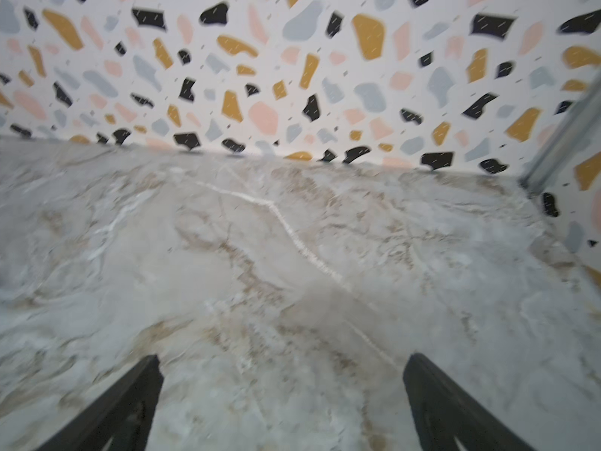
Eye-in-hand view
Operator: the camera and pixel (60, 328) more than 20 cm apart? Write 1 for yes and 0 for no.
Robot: 1
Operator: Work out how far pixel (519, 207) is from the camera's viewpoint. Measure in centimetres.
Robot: The depth is 41.8 cm.
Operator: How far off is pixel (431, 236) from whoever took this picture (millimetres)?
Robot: Approximately 370 mm.
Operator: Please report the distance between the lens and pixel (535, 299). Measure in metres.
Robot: Pixel (535, 299) sits about 0.313 m away.
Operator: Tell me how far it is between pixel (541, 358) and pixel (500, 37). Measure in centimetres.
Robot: Roughly 37.9 cm.
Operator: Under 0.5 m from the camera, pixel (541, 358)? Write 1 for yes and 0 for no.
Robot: 1
